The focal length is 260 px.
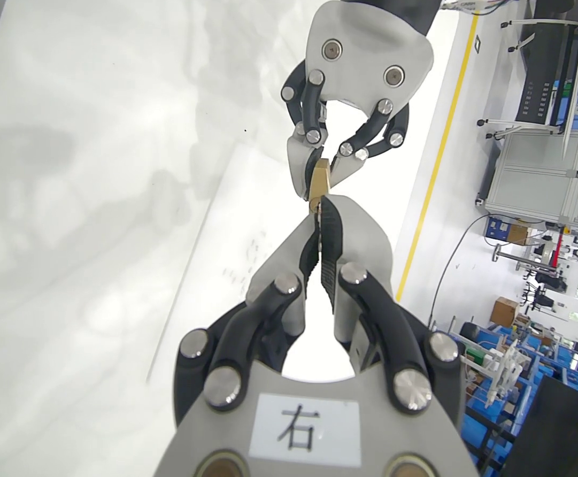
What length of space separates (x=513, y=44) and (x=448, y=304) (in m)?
3.123

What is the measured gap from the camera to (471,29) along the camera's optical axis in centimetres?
173.2

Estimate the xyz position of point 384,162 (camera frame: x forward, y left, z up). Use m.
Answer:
(0.432, -0.175, 0.136)

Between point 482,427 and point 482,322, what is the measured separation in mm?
2978

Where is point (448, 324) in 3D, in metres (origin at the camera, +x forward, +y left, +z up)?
(3.233, -2.111, -1.144)

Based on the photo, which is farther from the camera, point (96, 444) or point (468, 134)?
point (468, 134)

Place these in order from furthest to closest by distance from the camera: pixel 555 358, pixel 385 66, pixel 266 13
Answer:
1. pixel 555 358
2. pixel 266 13
3. pixel 385 66

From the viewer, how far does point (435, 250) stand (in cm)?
238.5

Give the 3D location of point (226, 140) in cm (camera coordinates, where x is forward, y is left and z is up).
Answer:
(27.8, 6.7, 10.9)

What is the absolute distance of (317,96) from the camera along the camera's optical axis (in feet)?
0.479

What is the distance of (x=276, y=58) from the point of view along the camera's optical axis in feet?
0.906

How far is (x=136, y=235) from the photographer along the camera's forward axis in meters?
0.261

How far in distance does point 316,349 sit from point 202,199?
1.107ft

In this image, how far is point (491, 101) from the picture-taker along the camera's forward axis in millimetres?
2271

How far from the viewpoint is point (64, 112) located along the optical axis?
0.659 ft

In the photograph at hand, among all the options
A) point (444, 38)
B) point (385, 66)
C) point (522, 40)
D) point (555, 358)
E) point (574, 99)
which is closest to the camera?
point (385, 66)

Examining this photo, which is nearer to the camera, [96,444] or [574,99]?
[96,444]

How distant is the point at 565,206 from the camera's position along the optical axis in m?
2.144

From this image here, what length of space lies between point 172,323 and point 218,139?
0.216 metres

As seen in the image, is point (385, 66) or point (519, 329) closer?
point (385, 66)

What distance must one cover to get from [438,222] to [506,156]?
1.342m

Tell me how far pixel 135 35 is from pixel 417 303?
278.9 centimetres

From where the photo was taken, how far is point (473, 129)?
7.188ft
